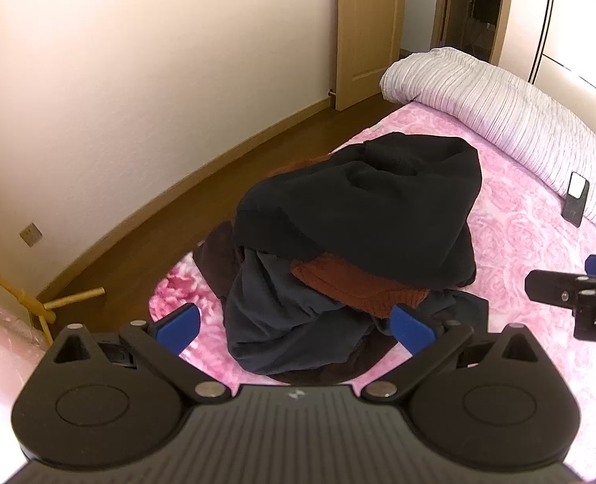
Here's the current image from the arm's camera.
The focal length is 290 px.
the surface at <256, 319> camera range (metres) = 0.367
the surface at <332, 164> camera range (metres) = 0.439
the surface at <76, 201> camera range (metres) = 0.862
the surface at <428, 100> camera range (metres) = 0.757
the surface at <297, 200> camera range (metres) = 0.363
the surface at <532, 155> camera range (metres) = 0.625
